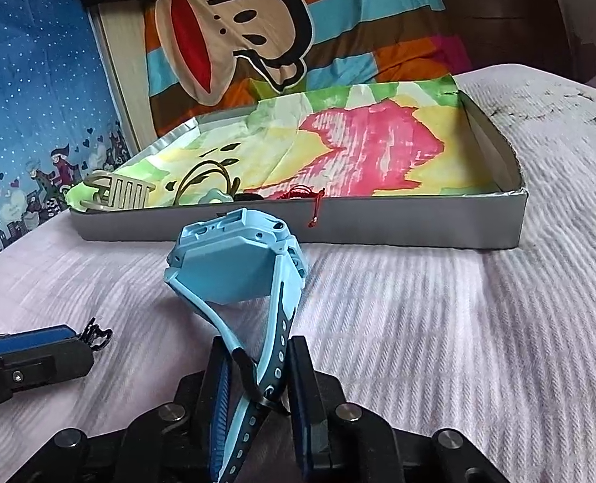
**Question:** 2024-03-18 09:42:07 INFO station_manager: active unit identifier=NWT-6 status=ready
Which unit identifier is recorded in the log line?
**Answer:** The recorded unit identifier is NWT-6.

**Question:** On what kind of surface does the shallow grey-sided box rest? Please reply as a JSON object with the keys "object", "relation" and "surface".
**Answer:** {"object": "shallow grey-sided box", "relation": "on", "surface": "ribbed pale fabric"}

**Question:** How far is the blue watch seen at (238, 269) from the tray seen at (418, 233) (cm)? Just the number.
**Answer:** 9.6

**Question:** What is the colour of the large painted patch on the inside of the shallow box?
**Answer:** Pink

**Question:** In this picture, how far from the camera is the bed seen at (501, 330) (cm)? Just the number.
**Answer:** 11.0

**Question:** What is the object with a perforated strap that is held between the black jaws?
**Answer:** A wristwatch

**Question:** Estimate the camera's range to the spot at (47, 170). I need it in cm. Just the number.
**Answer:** 79.3

